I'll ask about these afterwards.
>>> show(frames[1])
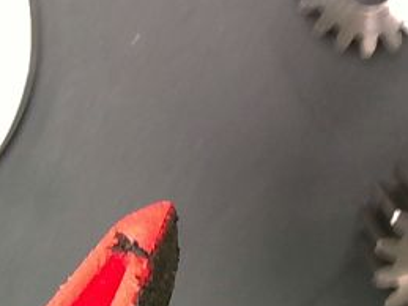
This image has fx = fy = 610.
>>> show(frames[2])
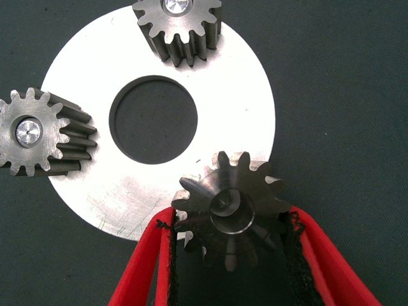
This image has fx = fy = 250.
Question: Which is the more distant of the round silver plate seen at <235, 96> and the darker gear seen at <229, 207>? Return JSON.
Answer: {"estimate": "round silver plate"}

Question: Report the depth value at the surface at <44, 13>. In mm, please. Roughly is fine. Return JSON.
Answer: {"estimate_mm": 156}

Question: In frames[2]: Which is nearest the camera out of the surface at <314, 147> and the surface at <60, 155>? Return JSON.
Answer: {"estimate": "surface at <60, 155>"}

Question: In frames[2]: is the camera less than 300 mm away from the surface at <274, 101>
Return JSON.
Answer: {"estimate": true}

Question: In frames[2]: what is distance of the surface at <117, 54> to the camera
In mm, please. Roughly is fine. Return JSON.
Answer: {"estimate_mm": 144}

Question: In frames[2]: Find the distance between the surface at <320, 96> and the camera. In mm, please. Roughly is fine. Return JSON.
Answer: {"estimate_mm": 148}

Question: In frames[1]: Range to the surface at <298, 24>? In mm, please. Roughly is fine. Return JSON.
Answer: {"estimate_mm": 198}

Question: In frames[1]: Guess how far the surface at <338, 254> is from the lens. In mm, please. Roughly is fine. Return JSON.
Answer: {"estimate_mm": 218}

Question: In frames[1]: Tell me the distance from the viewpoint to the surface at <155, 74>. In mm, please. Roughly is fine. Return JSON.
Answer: {"estimate_mm": 206}

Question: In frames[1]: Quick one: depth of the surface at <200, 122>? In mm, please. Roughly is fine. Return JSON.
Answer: {"estimate_mm": 209}

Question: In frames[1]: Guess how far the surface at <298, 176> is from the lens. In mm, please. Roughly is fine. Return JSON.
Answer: {"estimate_mm": 212}

